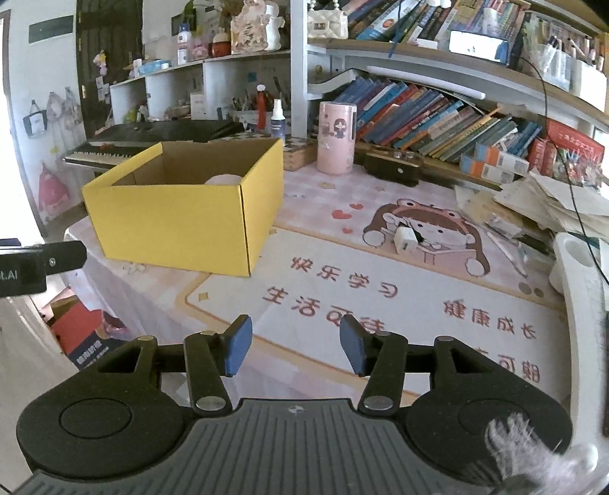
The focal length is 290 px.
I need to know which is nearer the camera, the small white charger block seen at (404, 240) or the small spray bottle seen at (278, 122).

The small white charger block is nearer.

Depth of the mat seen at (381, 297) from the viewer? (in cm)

It's 31.3 cm away.

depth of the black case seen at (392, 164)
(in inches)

I'd say 23.2 in.

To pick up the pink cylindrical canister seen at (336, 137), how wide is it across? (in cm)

I'd estimate 8.4 cm.

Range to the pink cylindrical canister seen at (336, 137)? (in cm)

Estimated at 58.0 cm.

